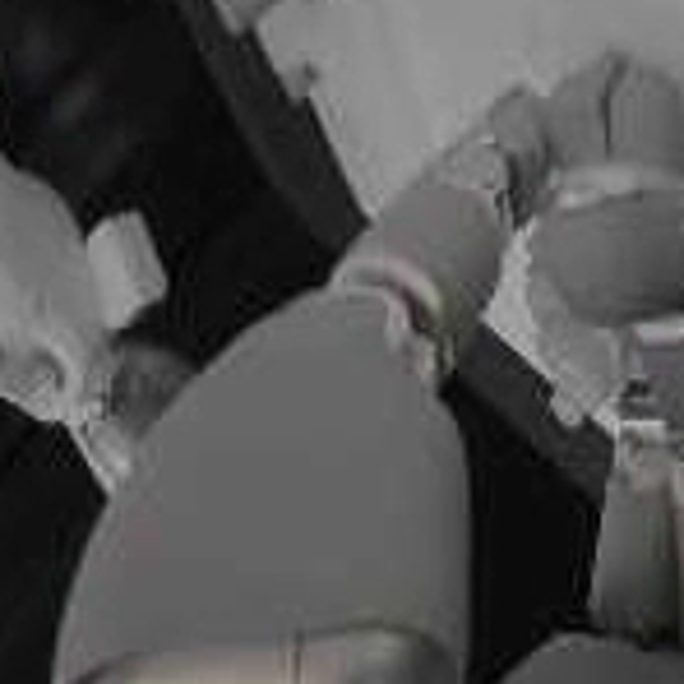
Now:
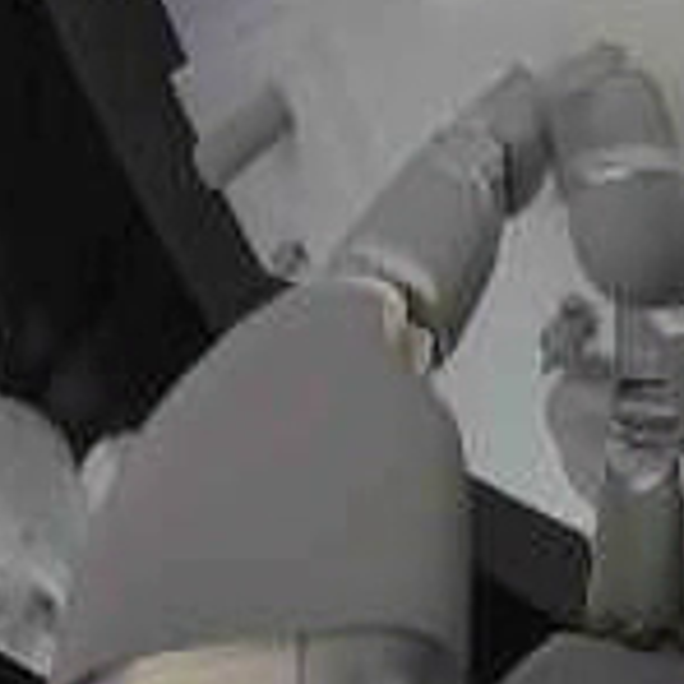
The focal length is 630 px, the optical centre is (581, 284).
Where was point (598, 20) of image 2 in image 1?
[616, 14]
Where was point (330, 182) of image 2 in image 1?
[352, 36]
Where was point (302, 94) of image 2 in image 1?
out of view
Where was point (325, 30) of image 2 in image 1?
out of view
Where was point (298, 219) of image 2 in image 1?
[315, 47]
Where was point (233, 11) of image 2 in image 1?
out of view
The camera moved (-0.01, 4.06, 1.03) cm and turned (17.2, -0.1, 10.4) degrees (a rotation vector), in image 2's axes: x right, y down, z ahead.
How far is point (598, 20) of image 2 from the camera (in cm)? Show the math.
Match in image 1: (616, 14)
Lens distortion: too large to triangulate
Depth ≈ 12.8 cm
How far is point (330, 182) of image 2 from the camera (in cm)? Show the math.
Match in image 1: (352, 36)
Lens distortion: too large to triangulate
Depth ≈ 22.5 cm
